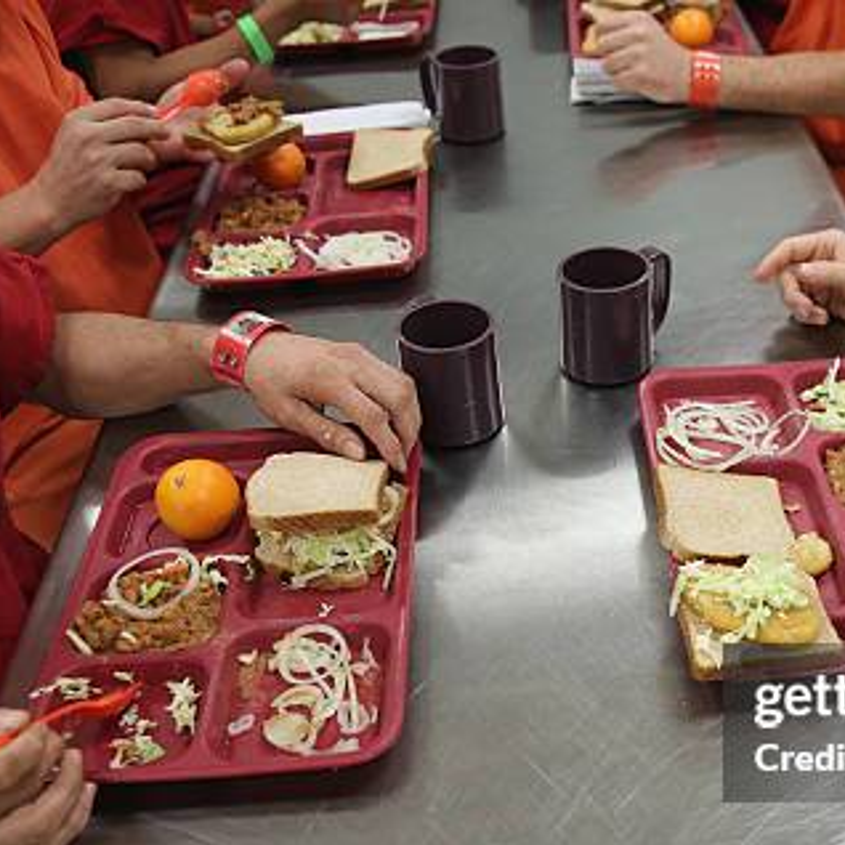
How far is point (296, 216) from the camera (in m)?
1.726
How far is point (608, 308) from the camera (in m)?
1.371
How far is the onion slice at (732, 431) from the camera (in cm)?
126.4
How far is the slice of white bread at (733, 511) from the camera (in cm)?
113.8
